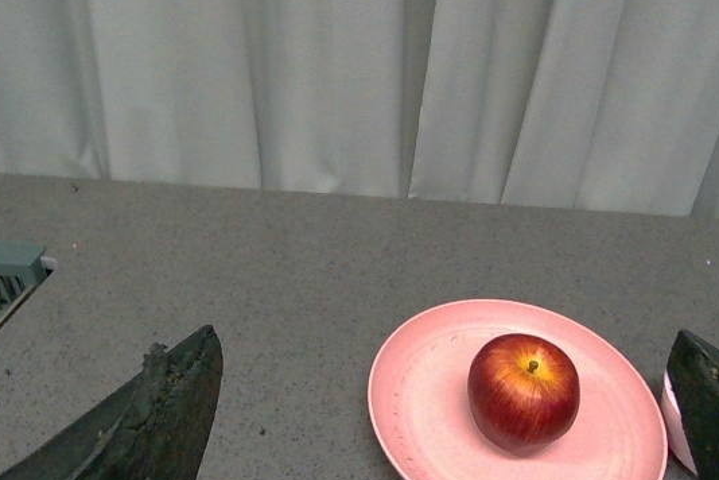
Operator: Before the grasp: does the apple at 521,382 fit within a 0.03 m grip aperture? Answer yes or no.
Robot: no
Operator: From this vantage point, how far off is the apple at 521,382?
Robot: 36.8 cm
